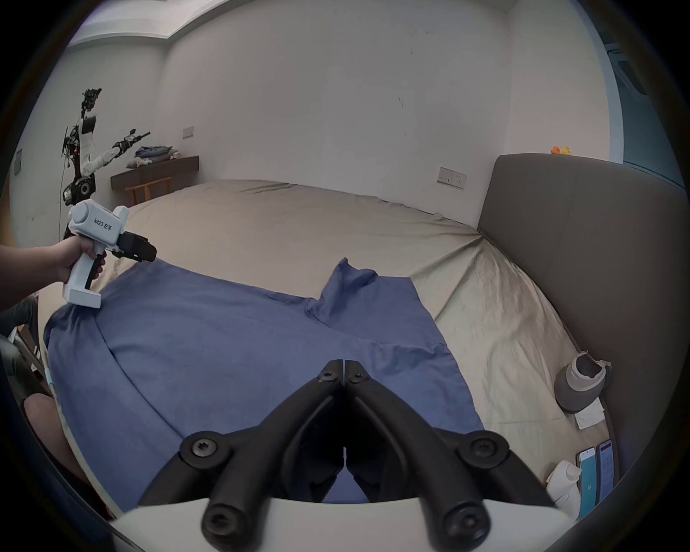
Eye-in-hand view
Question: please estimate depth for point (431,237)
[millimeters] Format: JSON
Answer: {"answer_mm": 717}

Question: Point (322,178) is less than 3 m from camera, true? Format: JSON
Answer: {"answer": true}

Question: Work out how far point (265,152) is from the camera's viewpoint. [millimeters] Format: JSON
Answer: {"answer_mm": 1194}

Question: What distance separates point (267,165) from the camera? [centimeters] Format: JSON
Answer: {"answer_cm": 123.9}

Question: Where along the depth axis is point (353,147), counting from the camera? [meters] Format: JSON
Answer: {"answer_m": 1.081}

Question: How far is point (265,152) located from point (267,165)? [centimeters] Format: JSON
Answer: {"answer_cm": 9.7}

